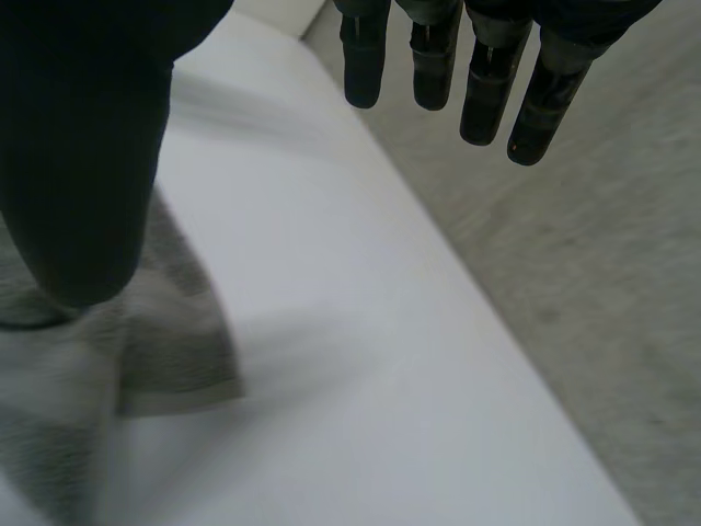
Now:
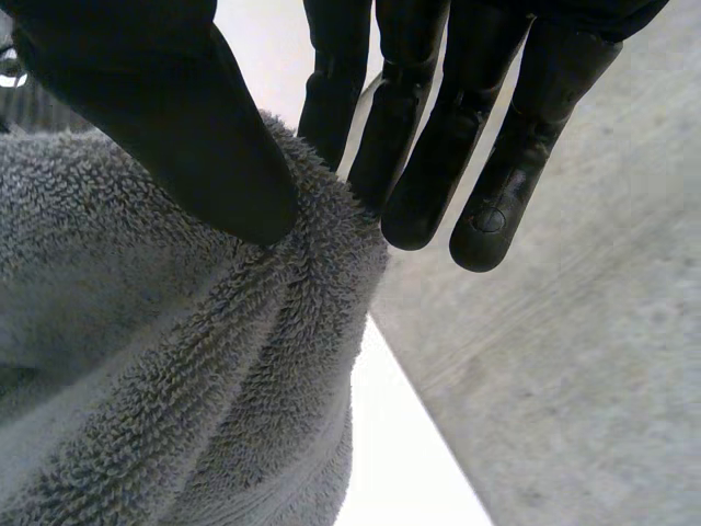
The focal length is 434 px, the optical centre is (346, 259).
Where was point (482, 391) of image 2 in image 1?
[507, 229]
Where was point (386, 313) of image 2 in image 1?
[414, 166]
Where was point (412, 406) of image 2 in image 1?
[442, 247]
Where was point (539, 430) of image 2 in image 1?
[558, 258]
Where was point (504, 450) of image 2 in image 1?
[525, 279]
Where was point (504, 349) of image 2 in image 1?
[529, 189]
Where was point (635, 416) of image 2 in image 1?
[648, 238]
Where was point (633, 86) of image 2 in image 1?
out of view
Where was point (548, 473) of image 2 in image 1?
[564, 294]
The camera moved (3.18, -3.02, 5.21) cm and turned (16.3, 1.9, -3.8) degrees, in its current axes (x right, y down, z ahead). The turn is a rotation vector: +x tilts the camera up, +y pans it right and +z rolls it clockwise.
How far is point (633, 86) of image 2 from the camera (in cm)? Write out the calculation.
Match in image 1: out of view, so can't triangulate
Depth ≈ 62.7 cm
